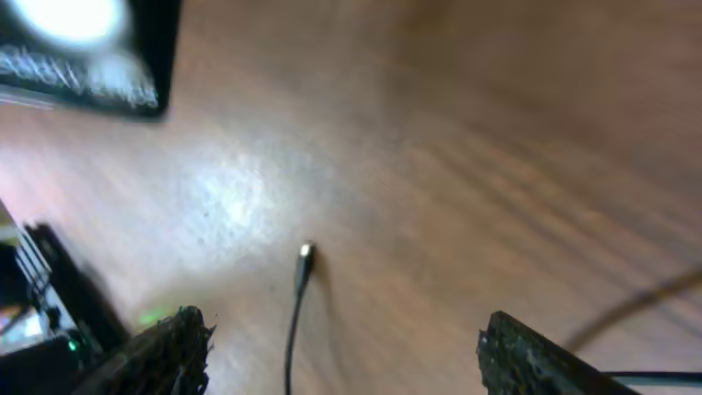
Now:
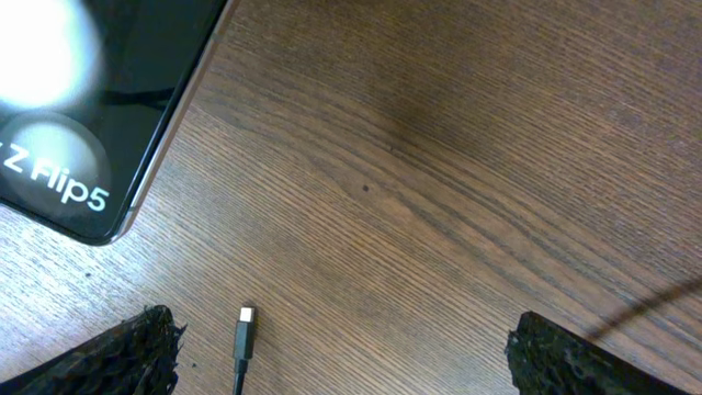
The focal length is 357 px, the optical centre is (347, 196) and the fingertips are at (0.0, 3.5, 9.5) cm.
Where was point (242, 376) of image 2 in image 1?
[299, 300]
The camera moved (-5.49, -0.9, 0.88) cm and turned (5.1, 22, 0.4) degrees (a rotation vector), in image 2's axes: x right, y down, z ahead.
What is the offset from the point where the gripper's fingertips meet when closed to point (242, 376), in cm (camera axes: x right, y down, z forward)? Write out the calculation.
Match in image 1: (299, 300)
Lens distortion: small
With the camera's turn undone = (299, 300) rotated by (-5.1, -22, -0.4) degrees = (140, 355)
Parallax in x = 140 - 242 = -102 px
Pixels from centre = 140 - 347 = -207 px
Depth = (focal length * move right - pixels from centre * move ahead) / parallax = (357 * (-5.49) - (-207) * 0.88) / (-102) = (-1959.93 - (-182.16)) / (-102) = -1777.77 / (-102) = 17.4 cm
Right of the camera = (x - centre x) * depth / focal length = (242 - 347) * 17.4 / 357 = -5.1 cm
Down from the camera = (y - centre y) * depth / focal length = (376 - 196) * 17.4 / 357 = 8.8 cm
From the fingertips = (right, down, depth) - fingertips = (-5.1, 8.8, 17.4) - (0.0, 3.5, 9.5) = (-5.1, 5.3, 7.9) cm
Between the fingers? no
